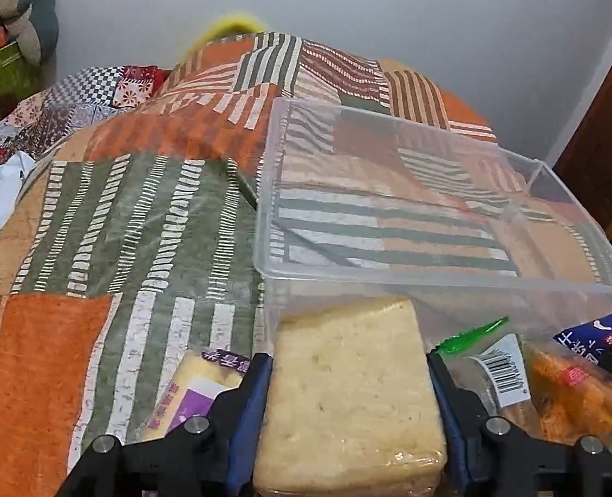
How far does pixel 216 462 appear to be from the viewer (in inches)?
2.62

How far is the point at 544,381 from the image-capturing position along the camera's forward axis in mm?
112

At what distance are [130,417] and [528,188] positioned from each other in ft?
1.175

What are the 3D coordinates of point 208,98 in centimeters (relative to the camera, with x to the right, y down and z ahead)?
(-13.4, -20.0, 40.2)

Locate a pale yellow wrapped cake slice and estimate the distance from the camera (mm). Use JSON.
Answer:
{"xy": [348, 404], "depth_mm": 89}

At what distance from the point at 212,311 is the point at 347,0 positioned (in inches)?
59.23

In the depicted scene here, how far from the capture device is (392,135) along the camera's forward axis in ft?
0.772

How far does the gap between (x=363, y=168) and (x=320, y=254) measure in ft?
0.418

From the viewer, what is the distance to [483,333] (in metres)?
0.141

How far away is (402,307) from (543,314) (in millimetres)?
103

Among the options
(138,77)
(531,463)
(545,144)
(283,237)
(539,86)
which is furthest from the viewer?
(545,144)

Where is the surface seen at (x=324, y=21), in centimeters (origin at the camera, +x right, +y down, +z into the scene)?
(4.6, -100.8, 122.8)

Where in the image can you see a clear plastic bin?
(402, 213)

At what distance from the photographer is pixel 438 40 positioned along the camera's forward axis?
131.0 cm

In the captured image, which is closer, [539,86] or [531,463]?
[531,463]

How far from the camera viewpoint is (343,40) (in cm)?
130.8

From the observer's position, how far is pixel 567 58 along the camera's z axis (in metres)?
1.294

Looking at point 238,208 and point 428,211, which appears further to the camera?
point 428,211

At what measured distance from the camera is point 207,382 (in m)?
0.130
